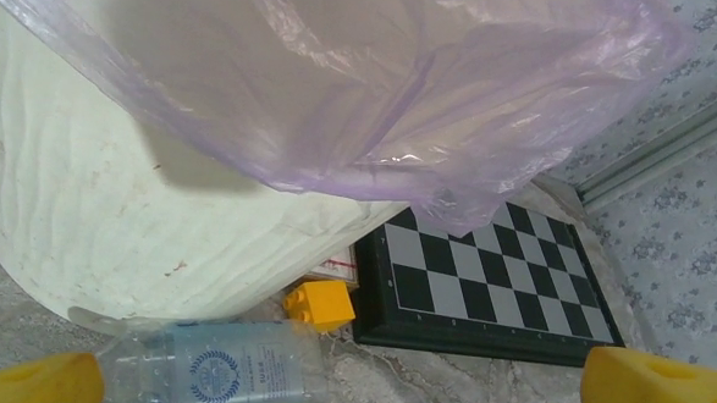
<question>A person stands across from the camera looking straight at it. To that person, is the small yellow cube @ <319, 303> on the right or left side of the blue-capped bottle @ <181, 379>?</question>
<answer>Left</answer>
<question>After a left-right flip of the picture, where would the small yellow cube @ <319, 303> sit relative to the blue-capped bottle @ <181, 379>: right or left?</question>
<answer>Left</answer>
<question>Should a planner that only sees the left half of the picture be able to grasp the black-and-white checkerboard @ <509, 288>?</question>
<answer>No</answer>
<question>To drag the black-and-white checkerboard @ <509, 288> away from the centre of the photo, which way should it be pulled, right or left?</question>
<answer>Right</answer>
